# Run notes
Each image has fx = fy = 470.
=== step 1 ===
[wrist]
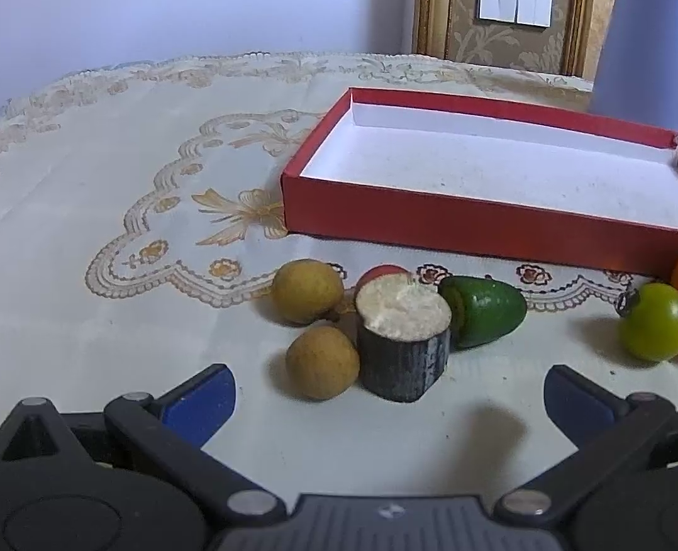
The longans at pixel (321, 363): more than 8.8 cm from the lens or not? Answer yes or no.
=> yes
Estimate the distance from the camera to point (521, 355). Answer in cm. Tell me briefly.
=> Somewhere near 18.3 cm.
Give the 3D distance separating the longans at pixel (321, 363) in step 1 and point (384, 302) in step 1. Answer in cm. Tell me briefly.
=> Approximately 3.1 cm.
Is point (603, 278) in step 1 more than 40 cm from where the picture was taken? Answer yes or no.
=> no
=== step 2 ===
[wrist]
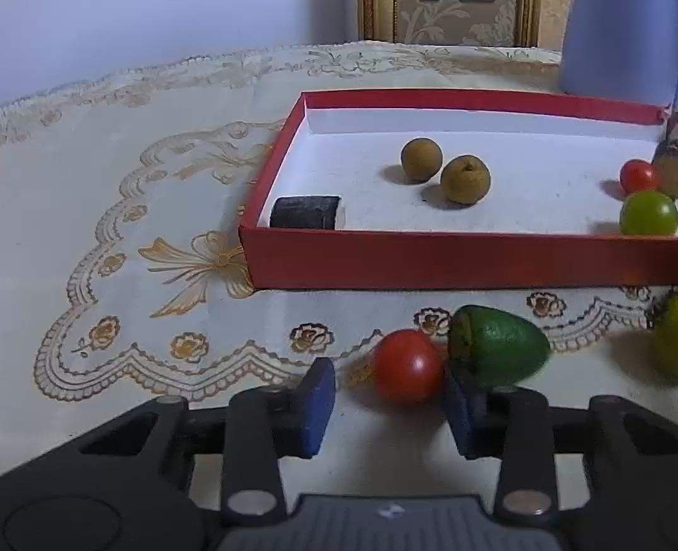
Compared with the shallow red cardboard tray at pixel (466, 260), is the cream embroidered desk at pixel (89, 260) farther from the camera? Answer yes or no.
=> yes
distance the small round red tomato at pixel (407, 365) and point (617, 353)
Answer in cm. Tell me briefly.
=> Just about 9.6 cm.
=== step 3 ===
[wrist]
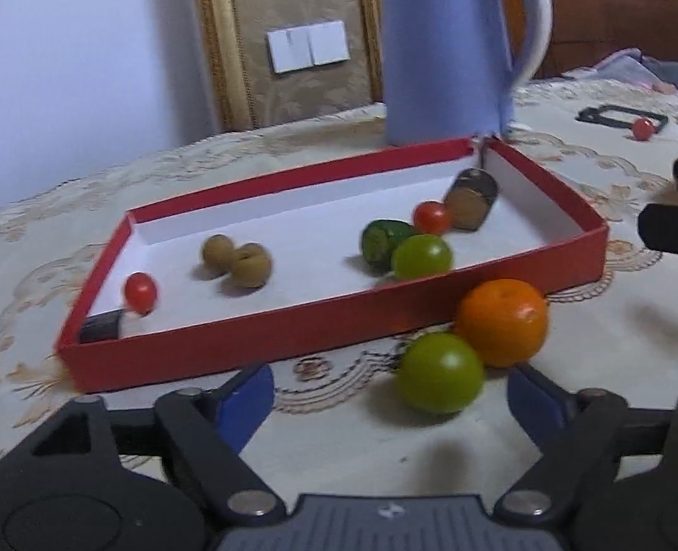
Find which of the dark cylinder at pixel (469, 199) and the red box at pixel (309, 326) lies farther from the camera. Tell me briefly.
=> Looks like the dark cylinder.
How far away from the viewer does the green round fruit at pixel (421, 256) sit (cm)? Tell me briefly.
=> Depth: 25.0 cm.
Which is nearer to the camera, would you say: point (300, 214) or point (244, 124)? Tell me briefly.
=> Point (300, 214), by the look of it.
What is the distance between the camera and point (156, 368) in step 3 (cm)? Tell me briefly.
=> 22.6 cm.
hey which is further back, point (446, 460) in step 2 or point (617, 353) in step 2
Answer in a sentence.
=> Point (617, 353) in step 2 is the farther one.
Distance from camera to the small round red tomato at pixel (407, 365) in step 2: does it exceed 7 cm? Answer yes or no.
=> yes
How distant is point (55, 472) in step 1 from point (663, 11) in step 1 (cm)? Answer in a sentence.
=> I get 55.4 cm.
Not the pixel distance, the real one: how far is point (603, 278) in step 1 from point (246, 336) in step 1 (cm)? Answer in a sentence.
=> It comes to 18.3 cm.
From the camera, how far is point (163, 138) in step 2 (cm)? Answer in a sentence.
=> It's roughly 37.7 cm from the lens.
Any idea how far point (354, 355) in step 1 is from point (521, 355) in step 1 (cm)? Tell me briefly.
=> About 7.2 cm.
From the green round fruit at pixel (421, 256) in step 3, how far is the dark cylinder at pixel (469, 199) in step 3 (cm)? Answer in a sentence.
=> That's roughly 7.8 cm.
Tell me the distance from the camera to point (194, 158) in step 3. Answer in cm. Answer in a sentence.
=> It's about 59.9 cm away.
